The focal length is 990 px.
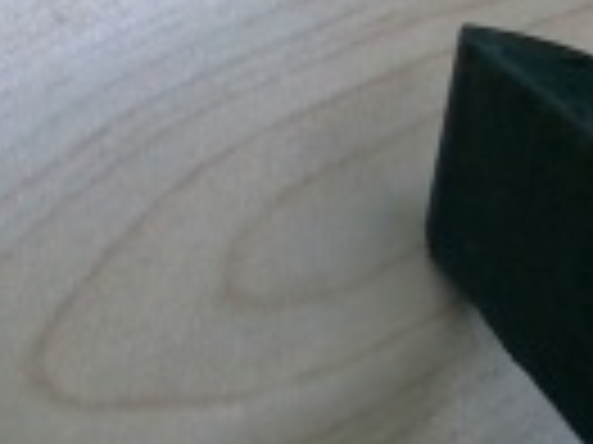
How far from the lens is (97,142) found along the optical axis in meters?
0.105

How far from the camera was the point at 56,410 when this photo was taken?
0.313 feet

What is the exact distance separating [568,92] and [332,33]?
1.46 inches

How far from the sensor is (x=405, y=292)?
10.8 centimetres

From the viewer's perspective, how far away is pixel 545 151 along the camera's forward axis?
8.5 centimetres

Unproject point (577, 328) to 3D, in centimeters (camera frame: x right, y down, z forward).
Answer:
(2.0, 0.8, 8.4)

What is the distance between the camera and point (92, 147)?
0.343 feet

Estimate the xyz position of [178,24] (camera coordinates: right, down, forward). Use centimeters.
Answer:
(-1.3, -2.2, 11.2)

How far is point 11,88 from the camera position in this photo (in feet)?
0.342

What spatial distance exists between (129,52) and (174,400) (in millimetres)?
39

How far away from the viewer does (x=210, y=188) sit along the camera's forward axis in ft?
0.349

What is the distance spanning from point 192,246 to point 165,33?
0.025 meters

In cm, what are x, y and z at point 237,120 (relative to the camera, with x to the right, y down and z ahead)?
(-0.7, -1.1, 11.0)

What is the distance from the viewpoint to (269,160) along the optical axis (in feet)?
0.358

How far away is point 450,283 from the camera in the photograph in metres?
0.110
